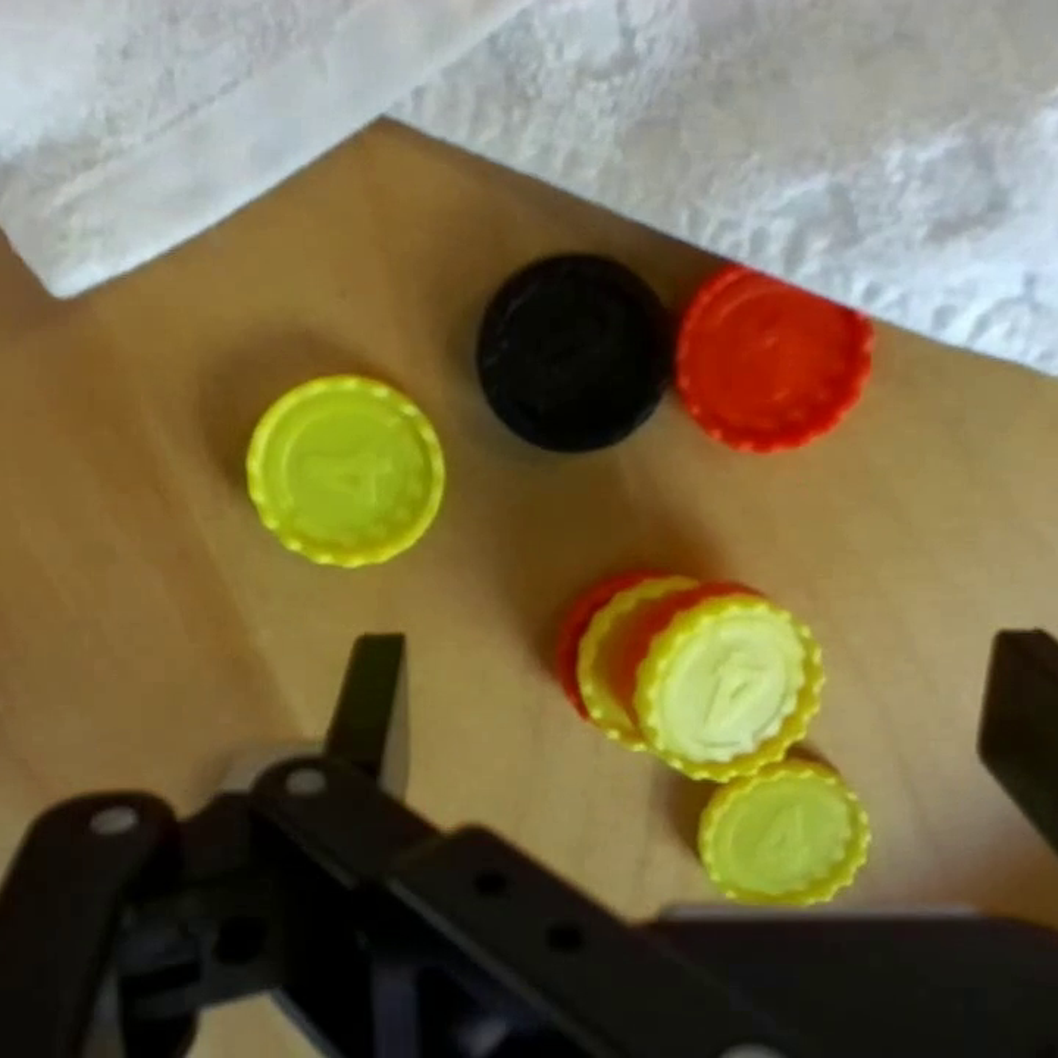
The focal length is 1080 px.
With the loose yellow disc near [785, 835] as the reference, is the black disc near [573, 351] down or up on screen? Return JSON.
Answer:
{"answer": "up"}
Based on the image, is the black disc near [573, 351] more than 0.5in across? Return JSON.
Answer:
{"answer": true}
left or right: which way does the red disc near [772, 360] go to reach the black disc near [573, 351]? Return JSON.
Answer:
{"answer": "left"}
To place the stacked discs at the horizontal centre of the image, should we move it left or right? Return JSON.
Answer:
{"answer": "left"}
